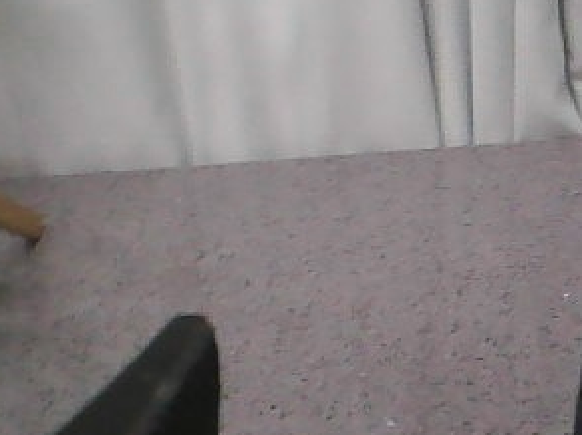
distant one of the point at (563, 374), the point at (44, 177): the point at (44, 177)
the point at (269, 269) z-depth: 26 in
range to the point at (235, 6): 28 in
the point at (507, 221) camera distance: 26 in
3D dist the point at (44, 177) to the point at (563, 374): 17 in
